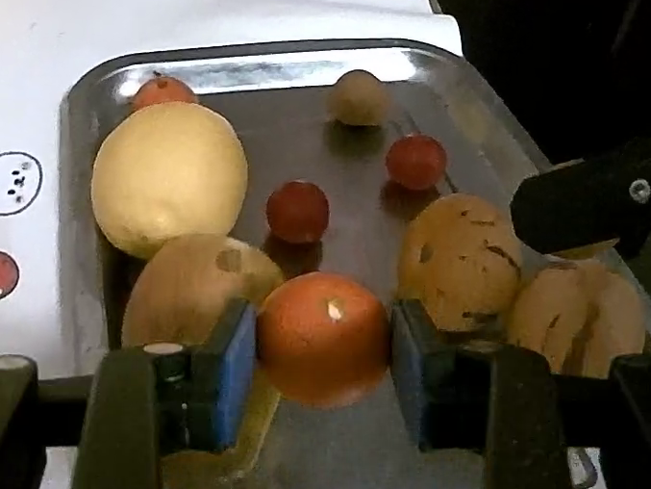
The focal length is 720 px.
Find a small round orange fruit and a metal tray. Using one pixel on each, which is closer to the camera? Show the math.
Small round orange fruit: at (323, 335), depth ≈ 15.2 cm
Metal tray: at (350, 456), depth ≈ 20.5 cm
Compare the depths: 15.2 < 20.5
Answer: small round orange fruit
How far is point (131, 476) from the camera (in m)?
0.067
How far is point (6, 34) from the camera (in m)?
0.369
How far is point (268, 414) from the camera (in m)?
0.188
